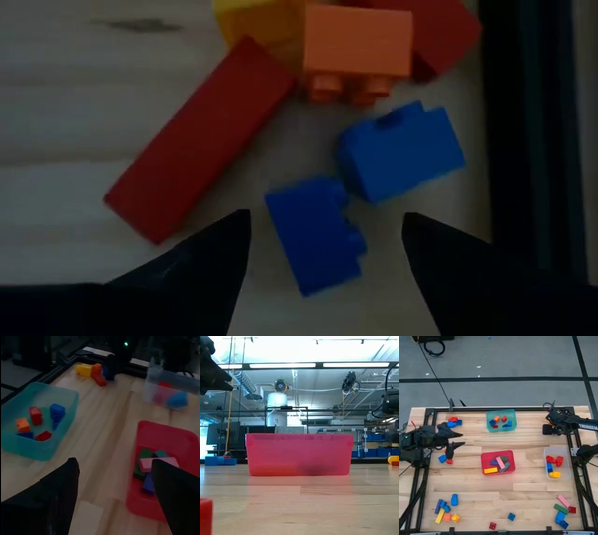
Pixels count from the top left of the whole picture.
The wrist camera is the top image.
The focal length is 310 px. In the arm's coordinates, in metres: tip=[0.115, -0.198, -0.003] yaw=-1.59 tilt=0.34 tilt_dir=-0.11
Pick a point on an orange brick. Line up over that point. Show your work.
Orange brick: pixel (357, 47)
Where the gripper would land: (332, 222)
Offset right in the picture: about 0.006 m
Offset up in the picture: about 0.057 m
Picture right, in the arm's axes = (cos(yaw), sin(yaw)) = (cos(-1.59), sin(-1.59)) = (-0.019, -1.000)
Picture up, in the arm's axes = (-sin(yaw), cos(yaw)) = (1.000, -0.019)
Move = offset right * picture right + offset up * picture up = 0.006 * (-0.019, -1.000) + 0.057 * (1.000, -0.019) = (0.057, -0.007) m
Goal = tip + move = (0.115, -0.198) + (0.057, -0.007) = (0.172, -0.205) m
Length of the move = sqrt(0.057^2 + (-0.007)^2) = 0.057 m
Lined up before the move (within 0.02 m)? 0.057 >= 0.02, so no
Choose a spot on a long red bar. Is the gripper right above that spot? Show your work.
Long red bar: pixel (197, 140)
Where the gripper would land: (332, 222)
Offset right in the picture: about -0.048 m
Offset up in the picture: about 0.029 m
Picture right, in the arm's axes = (cos(yaw), sin(yaw)) = (cos(-1.59), sin(-1.59)) = (-0.019, -1.000)
Picture up, in the arm's axes = (-sin(yaw), cos(yaw)) = (1.000, -0.019)
Move = offset right * picture right + offset up * picture up = -0.048 * (-0.019, -1.000) + 0.029 * (1.000, -0.019) = (0.030, 0.047) m
Goal = tip + move = (0.115, -0.198) + (0.030, 0.047) = (0.145, -0.151) m
Length of the move = sqrt(0.030^2 + 0.047^2) = 0.056 m
Lined up (within 0.02 m)? 0.056 >= 0.02, so no
